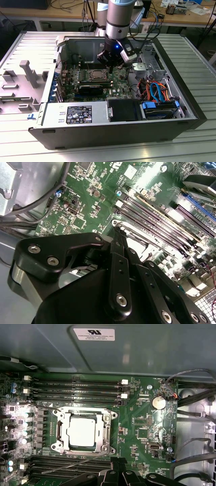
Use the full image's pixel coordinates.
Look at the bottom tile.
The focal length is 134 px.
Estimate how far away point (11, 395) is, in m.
0.218
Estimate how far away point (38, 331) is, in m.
0.104
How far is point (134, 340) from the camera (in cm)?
10.7
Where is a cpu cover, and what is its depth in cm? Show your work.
Pixel: (107, 432)
Edges: (56, 430), (110, 432)
Size in pixels = sqrt((110 - 56)^2 + (432 - 430)^2) = 54 px
Real size ≈ 8.4 cm
Depth = focal length * real size / size in pixels = 134 * 8.4 / 54 = 20.8 cm
